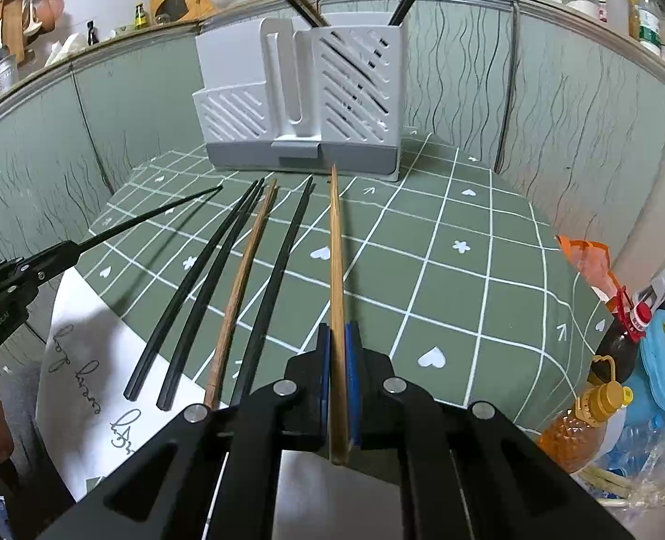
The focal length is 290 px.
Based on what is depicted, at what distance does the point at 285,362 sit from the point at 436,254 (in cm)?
13.3

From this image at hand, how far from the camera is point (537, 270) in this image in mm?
179

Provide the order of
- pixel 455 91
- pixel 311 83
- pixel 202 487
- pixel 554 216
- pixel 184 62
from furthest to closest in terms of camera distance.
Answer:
1. pixel 184 62
2. pixel 554 216
3. pixel 455 91
4. pixel 311 83
5. pixel 202 487

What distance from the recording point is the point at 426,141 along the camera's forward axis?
1.208ft

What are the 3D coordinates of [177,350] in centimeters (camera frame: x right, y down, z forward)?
(-9.9, 5.2, 15.8)

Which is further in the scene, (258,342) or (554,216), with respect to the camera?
(554,216)

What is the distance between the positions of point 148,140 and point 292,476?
90.5cm

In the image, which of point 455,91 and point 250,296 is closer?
point 250,296

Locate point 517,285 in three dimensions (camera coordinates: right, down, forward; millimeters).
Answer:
(133, 12, 176)

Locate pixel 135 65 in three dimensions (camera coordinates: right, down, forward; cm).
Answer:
(-55.5, -56.8, 49.6)

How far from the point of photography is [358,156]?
27.6 cm

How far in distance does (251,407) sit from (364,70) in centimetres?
26.0

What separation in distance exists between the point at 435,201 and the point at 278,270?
6.48 inches

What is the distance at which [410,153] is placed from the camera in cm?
34.1

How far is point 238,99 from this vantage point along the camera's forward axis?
25.8cm

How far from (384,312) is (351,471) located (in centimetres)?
9.7

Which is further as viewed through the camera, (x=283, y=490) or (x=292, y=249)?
(x=292, y=249)

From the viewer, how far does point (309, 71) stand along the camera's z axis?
223 millimetres

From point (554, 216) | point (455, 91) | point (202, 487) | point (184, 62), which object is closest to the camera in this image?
point (202, 487)

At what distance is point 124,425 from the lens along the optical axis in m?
0.120

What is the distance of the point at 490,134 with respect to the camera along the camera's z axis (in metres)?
0.508

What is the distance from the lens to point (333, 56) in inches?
8.01

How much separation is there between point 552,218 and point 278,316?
27.03 inches
